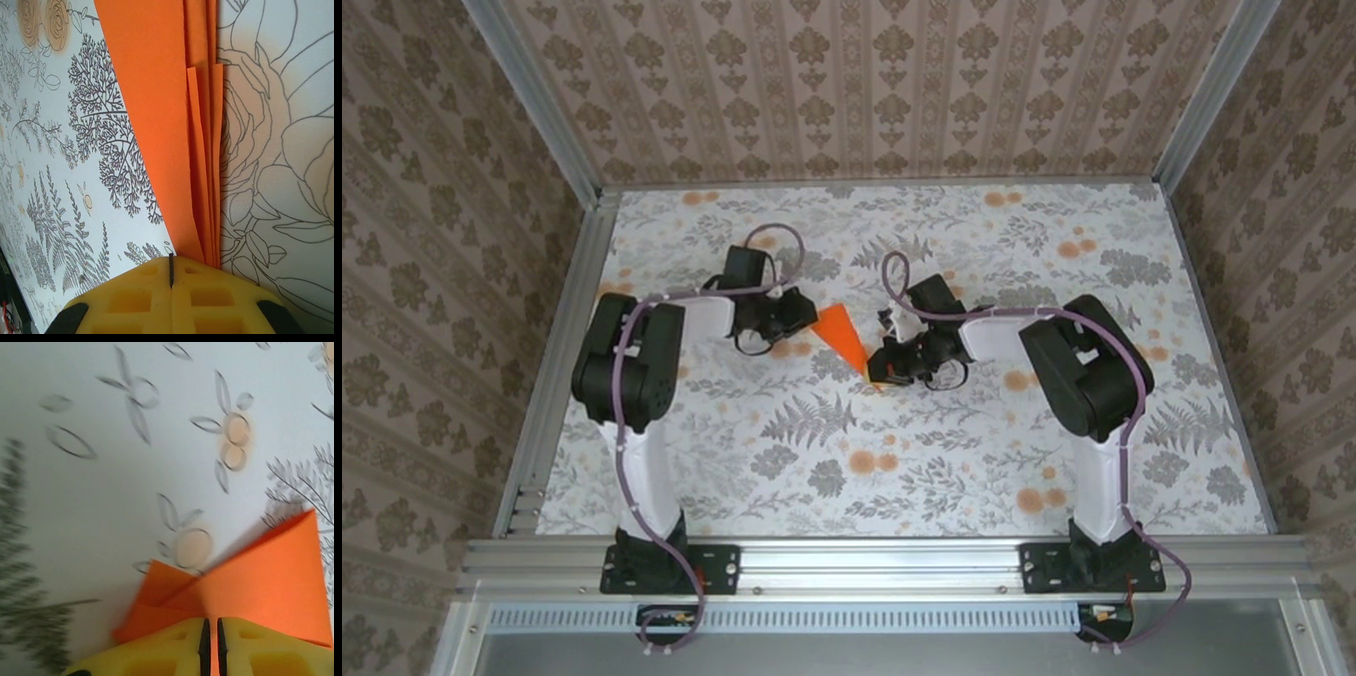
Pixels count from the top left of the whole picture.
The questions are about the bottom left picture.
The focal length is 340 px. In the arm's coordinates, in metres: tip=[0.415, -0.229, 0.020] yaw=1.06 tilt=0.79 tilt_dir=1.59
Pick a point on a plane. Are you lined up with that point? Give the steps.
Plane: pixel (272, 577)
Spot straight below the gripper: (202, 626)
Offset right in the image ≈ 0.028 m
Offset up in the image ≈ 0.010 m
Image right, in the arm's axes = (cos(yaw), sin(yaw)) = (cos(1.06), sin(1.06)) = (0.489, 0.872)
Image up, in the arm's axes = (-sin(yaw), cos(yaw)) = (-0.872, 0.489)
Move = offset right × image right + offset up × image up = 0.028 × (0.489, 0.872) + 0.010 × (-0.872, 0.489) = (0.005, 0.029) m
Target = tip + move = (0.415, -0.229) + (0.005, 0.029) = (0.420, -0.200) m
Distance to move = √(0.005² + 0.029²) = 0.029 m
Lined up (within 0.02 m)? 0.029 ≥ 0.02, so no
